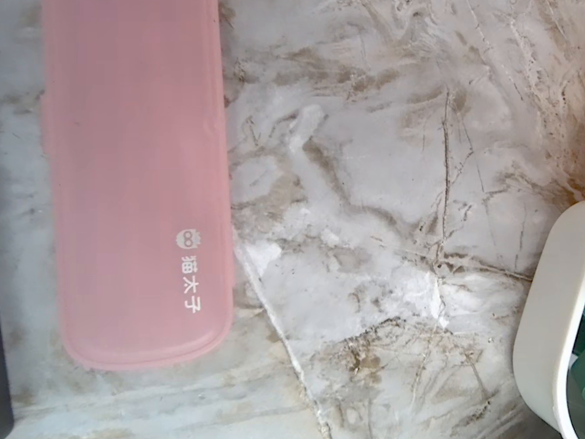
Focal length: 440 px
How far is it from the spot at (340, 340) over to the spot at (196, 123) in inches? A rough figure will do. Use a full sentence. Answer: Measured in 3D, the distance from the spot at (340, 340) to the spot at (196, 123) is 5 inches.
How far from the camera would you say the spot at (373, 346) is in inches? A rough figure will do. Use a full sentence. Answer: The distance from the camera to the spot at (373, 346) comes out to 10 inches.
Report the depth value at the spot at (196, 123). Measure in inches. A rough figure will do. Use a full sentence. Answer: The estimated depth of the spot at (196, 123) from the camera is 10 inches.
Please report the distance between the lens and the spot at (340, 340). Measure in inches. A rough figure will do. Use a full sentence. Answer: From the lens, the spot at (340, 340) is about 10 inches away.
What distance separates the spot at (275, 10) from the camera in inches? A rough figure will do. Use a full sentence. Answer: The spot at (275, 10) appears at a camera distance of 10 inches.
